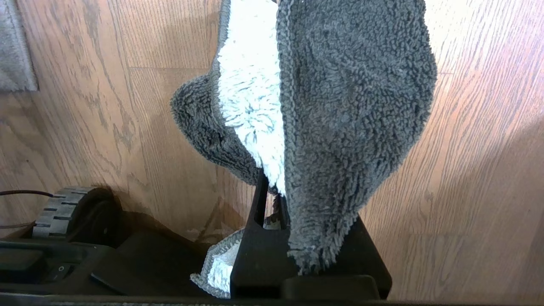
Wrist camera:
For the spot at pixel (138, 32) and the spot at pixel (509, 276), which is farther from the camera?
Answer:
spot at pixel (509, 276)
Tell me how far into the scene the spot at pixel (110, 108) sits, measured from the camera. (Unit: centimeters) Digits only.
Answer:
45.6
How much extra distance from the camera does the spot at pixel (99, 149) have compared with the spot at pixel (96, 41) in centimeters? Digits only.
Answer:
6.8
